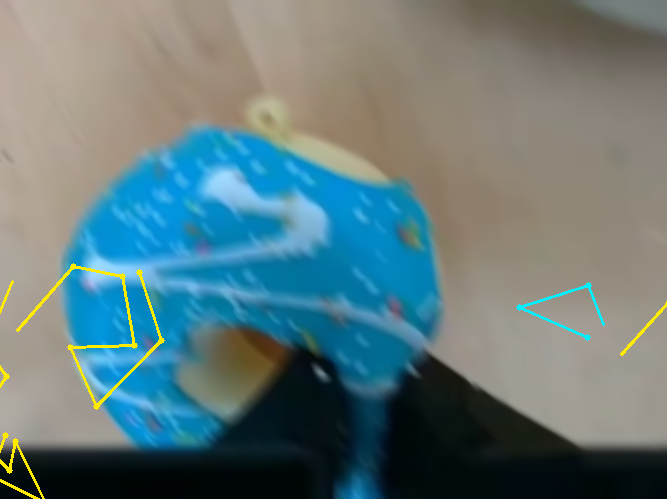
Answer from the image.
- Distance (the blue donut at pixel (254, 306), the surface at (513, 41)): 73 mm
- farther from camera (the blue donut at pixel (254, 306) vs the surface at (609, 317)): The surface at (609, 317)
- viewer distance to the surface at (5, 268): 134 mm
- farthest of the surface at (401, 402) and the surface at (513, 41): The surface at (513, 41)
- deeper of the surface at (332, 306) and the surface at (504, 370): The surface at (504, 370)
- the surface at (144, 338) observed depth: 92 mm
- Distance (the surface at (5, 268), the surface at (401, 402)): 117 mm
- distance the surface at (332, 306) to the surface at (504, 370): 65 mm
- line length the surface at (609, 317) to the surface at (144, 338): 102 mm
